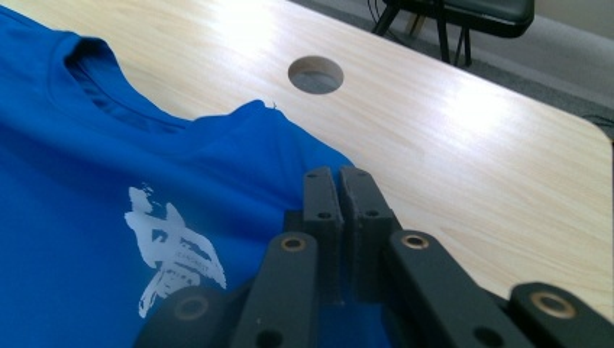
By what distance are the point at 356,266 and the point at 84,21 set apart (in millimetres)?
346

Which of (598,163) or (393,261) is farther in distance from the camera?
(598,163)

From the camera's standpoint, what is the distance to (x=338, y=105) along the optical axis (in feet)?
0.867

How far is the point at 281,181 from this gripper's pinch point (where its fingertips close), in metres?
0.085

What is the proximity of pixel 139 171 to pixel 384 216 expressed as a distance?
0.163m

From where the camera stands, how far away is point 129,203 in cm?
18.8

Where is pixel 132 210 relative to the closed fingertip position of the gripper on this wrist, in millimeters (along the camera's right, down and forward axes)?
(-113, 16, 74)

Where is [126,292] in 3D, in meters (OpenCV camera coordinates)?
(-0.098, 0.064, 0.170)

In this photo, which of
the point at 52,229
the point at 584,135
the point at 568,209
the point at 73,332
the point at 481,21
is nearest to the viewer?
the point at 73,332

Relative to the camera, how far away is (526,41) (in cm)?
140.6

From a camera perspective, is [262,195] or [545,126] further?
[545,126]

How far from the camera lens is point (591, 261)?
21.0cm

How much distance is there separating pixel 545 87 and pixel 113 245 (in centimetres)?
169.5

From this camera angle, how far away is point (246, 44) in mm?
294

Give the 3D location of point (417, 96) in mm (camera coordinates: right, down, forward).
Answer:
(99, -68, 278)

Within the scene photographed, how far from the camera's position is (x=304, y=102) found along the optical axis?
0.262 metres

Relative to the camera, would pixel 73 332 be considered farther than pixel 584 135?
No

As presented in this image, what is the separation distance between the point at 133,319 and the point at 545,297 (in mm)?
180

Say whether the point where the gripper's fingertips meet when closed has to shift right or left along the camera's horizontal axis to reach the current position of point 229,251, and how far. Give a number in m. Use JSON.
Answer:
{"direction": "left", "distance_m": 0.053}

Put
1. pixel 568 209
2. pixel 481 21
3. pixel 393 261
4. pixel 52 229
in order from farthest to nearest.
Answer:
pixel 481 21 > pixel 568 209 > pixel 52 229 > pixel 393 261

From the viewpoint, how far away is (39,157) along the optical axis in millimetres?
193

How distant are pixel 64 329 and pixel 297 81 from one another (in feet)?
0.756

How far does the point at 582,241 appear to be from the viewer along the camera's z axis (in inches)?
8.58

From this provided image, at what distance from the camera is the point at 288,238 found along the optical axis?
73 millimetres

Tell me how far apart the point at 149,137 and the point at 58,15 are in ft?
0.644

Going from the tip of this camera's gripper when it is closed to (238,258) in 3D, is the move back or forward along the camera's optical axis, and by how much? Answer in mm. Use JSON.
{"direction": "forward", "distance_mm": 66}

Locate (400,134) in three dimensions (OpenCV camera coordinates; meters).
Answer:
(0.076, -0.032, 0.253)
